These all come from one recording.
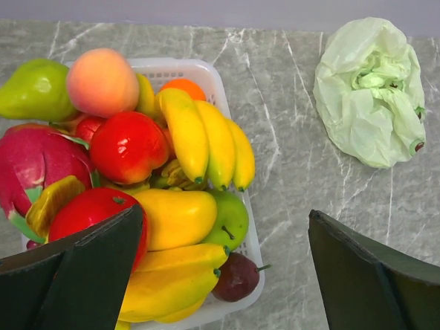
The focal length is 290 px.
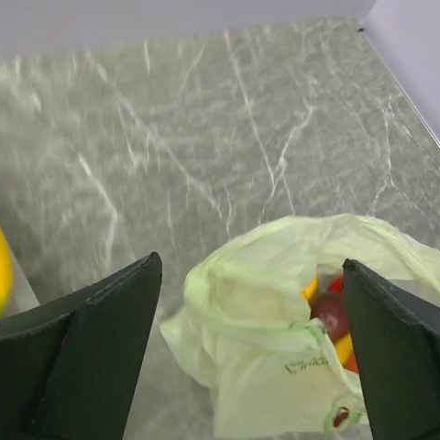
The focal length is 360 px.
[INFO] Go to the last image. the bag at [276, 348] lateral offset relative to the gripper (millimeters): right by 13
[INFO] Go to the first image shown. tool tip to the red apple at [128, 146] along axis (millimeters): 120
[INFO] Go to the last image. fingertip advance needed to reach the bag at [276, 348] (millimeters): 7
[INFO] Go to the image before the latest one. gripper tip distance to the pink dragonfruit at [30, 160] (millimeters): 218
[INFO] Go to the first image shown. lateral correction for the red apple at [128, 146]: left
